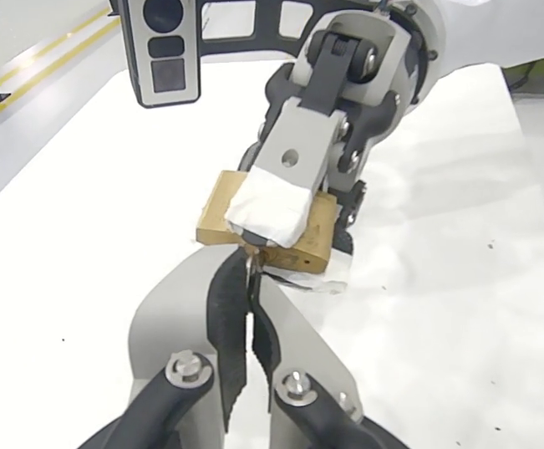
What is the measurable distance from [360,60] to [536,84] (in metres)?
2.041

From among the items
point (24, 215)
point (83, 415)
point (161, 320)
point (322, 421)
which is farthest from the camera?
point (24, 215)

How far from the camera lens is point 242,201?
0.126 metres

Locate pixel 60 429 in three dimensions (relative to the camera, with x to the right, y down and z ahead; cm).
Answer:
(-14.6, 13.9, 24.9)

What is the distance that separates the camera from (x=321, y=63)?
142mm

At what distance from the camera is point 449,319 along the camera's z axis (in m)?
0.288

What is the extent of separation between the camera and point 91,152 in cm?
51.8

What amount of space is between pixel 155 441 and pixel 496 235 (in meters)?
0.351

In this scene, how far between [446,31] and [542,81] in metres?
1.936

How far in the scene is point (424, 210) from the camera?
0.377m

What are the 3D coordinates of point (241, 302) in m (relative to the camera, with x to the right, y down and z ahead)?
(-0.009, 0.023, 0.117)

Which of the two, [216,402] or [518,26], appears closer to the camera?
[216,402]

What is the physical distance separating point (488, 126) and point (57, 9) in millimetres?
3054

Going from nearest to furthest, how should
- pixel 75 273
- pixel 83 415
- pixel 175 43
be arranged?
pixel 175 43 → pixel 83 415 → pixel 75 273

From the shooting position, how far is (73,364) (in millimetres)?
288

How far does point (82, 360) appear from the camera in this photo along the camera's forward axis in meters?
0.290

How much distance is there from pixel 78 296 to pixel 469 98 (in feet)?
1.627

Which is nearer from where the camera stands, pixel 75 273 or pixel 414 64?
pixel 414 64

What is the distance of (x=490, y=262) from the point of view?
32.4cm

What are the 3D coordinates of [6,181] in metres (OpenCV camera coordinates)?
(-1.151, -0.190, 1.694)

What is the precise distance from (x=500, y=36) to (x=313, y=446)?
284 mm

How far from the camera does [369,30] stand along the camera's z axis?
174 mm

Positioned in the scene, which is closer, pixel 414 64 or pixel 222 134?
pixel 414 64
